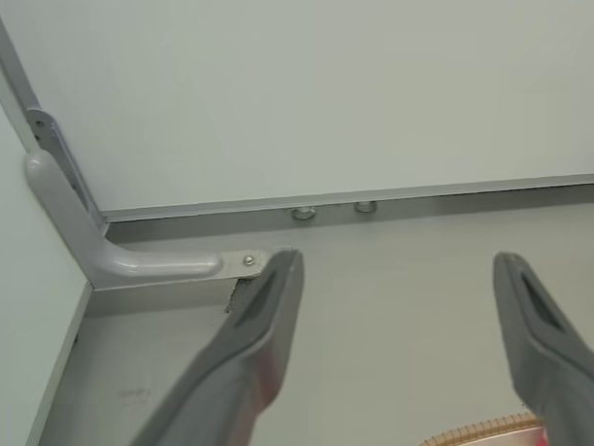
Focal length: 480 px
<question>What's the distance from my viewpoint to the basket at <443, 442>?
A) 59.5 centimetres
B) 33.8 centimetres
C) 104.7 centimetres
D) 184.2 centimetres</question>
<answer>B) 33.8 centimetres</answer>
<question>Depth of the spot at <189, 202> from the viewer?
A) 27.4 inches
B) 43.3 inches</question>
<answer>A) 27.4 inches</answer>
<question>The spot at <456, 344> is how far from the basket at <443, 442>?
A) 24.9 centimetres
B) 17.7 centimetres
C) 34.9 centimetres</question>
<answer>A) 24.9 centimetres</answer>
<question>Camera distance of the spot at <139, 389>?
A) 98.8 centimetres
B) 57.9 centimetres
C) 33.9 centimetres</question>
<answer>B) 57.9 centimetres</answer>
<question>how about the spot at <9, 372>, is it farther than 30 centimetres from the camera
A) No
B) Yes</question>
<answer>B) Yes</answer>
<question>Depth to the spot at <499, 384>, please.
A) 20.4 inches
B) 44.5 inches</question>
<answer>A) 20.4 inches</answer>
